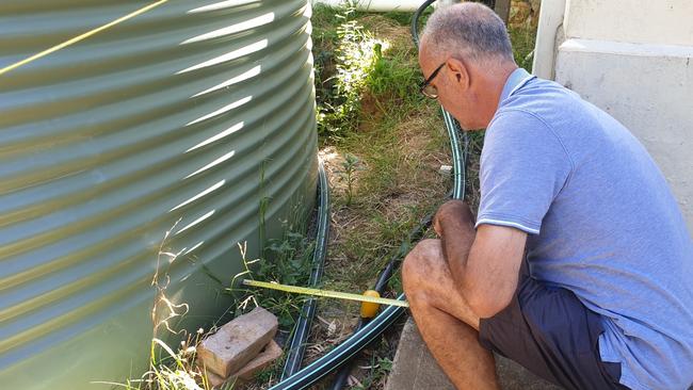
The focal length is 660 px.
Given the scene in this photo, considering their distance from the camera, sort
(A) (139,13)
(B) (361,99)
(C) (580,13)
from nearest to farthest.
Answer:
(A) (139,13) → (C) (580,13) → (B) (361,99)

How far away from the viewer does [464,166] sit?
3.51m

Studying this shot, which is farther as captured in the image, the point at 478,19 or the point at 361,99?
the point at 361,99

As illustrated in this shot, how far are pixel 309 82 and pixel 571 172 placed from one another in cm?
201

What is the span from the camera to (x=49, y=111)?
1778 millimetres

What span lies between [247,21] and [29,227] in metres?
1.10

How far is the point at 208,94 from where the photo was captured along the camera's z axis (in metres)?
2.27

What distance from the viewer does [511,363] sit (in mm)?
2184

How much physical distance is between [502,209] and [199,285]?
1346 millimetres

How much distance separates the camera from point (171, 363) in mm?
2373

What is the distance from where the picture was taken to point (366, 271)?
296 cm

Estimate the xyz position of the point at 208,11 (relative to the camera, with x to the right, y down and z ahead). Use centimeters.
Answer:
(-47, -62, 221)

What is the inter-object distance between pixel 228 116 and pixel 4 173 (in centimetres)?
86

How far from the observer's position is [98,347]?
2078 millimetres

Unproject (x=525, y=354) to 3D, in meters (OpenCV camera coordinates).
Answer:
(0.48, 0.43, 1.76)

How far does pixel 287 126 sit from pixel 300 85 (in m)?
0.27

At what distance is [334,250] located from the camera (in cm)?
319

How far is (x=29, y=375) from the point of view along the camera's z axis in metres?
1.91

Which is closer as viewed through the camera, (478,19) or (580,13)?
(478,19)

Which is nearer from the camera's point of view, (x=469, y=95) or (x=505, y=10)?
(x=469, y=95)

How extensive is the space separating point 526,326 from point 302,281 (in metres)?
1.30

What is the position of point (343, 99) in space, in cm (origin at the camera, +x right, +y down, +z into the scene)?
(-2, -69, 473)

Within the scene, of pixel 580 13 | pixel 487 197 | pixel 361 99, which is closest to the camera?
pixel 487 197
